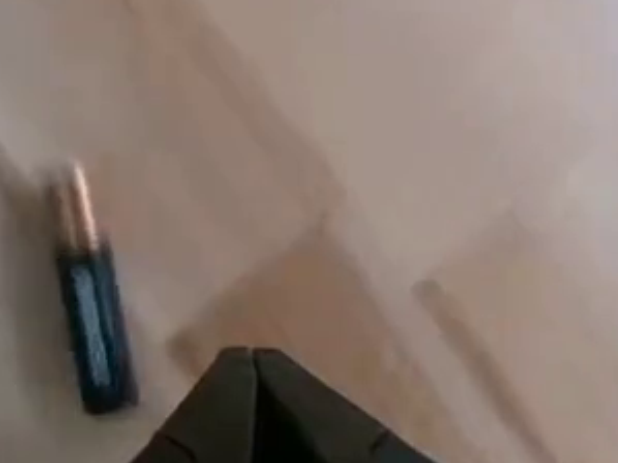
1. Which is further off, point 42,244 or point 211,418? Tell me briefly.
Out of point 42,244 and point 211,418, the one further from the camera is point 42,244.
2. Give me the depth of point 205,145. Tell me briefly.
The depth of point 205,145 is 12.4 cm.
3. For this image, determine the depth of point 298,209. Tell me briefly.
The distance from the camera to point 298,209 is 12.8 cm.
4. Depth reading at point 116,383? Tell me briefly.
Along the camera's viewing axis, point 116,383 is 11.7 cm out.
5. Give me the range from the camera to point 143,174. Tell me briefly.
The camera sees point 143,174 at a depth of 12.1 cm.
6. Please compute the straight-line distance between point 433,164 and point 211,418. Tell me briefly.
A string stretched from point 433,164 to point 211,418 would measure 7.6 cm.
